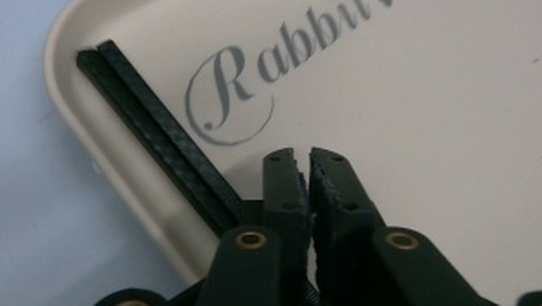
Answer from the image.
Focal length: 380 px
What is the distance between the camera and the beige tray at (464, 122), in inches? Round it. 6 in.
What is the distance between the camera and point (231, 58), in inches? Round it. 5 in.
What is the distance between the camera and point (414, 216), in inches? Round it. 5 in.
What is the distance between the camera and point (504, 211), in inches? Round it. 5 in.
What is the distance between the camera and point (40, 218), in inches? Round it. 4 in.
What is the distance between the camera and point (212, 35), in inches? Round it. 5 in.
